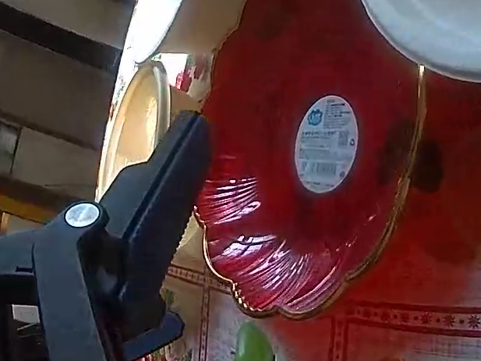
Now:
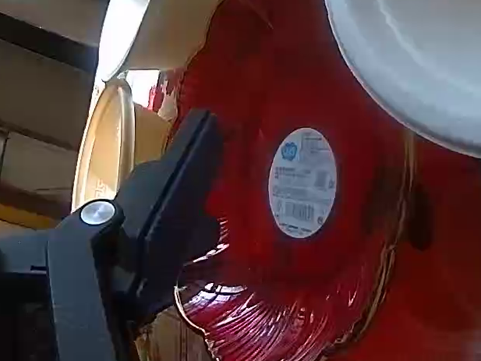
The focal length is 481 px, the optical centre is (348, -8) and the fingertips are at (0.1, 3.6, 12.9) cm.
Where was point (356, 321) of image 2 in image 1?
[369, 261]
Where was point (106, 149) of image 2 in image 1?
[136, 127]
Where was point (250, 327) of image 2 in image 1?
[273, 273]
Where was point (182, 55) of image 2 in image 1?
[216, 36]
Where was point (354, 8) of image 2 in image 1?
out of view
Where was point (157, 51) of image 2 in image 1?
[193, 33]
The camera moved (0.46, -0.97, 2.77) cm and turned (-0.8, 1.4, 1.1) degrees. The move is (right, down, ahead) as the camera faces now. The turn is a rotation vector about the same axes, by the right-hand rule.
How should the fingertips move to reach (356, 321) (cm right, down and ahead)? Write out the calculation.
Same point in image 1: (369, 261)
Lens distortion: too large to triangulate
Depth by eye: about 12.0 cm
Right of the camera: about 0.2 cm
Down from the camera: about 9.9 cm
Offset = (right, down, depth) - fingertips = (0.2, 9.9, 12.0) - (0.1, 3.6, 12.9) = (0.1, 6.3, -0.9) cm
Between the fingers? no
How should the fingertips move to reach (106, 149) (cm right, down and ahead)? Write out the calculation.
Same point in image 1: (136, 127)
Lens distortion: too large to triangulate
Depth by eye: about 30.2 cm
Right of the camera: about -17.5 cm
Down from the camera: about 11.3 cm
Offset = (right, down, depth) - fingertips = (-17.5, 11.3, 30.2) - (0.1, 3.6, 12.9) = (-17.6, 7.7, 17.3) cm
Between the fingers? no
